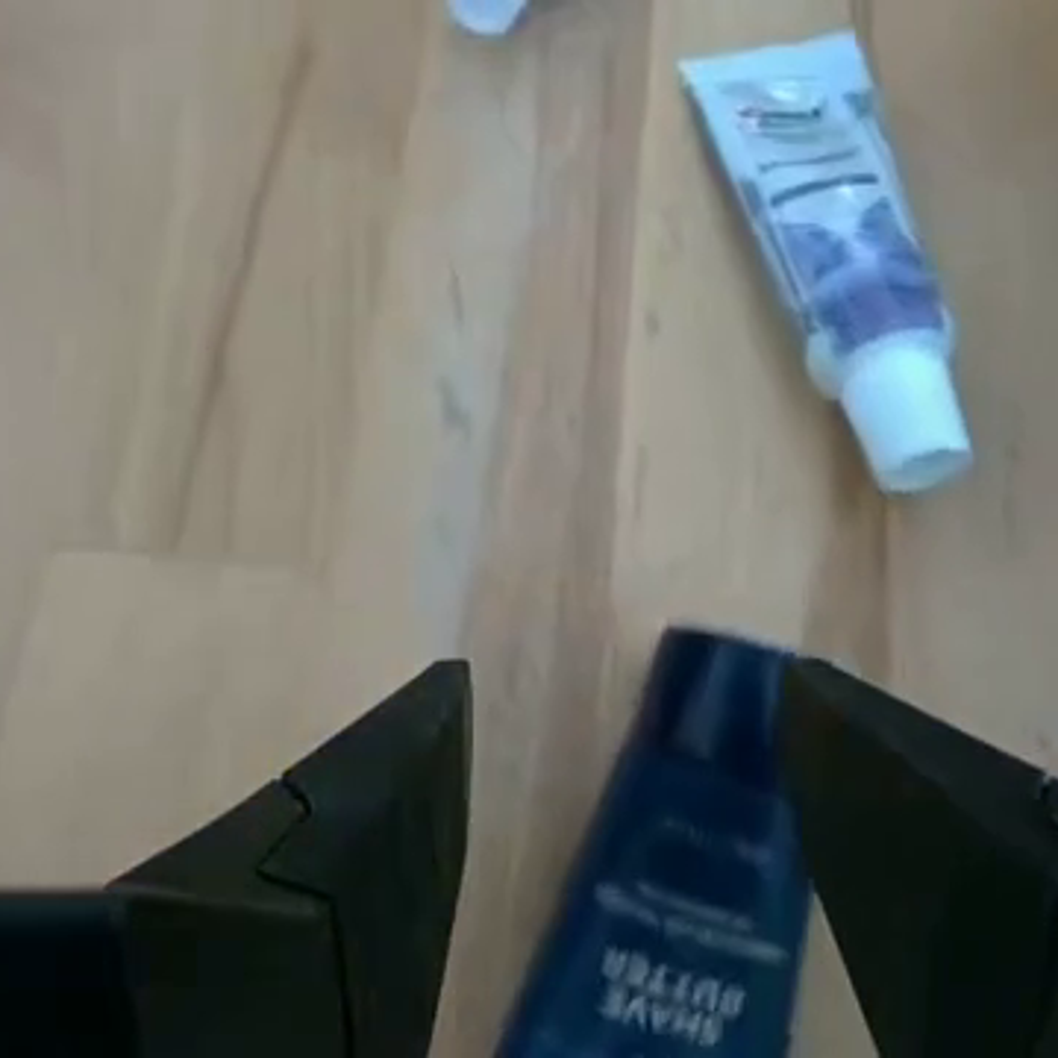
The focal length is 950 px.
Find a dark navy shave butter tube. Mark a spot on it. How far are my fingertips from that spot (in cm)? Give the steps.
Where the fingertips would meet: pixel (622, 695), depth ≈ 10.9 cm
Dark navy shave butter tube: pixel (665, 968), depth ≈ 12.0 cm
Forward = object depth − fingertip depth = 12.0 − 10.9 = 1.1 cm
Right of the fingertips ≈ 0.7 cm
Down from the fingertips ≈ 3.6 cm
Straight-line distance = √(forward² + right² + down²) = √(1.1² + 0.7² + 3.6²) = 3.8 cm
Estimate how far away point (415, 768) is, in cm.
7.6
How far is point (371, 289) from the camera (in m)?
0.173
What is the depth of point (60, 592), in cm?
15.3
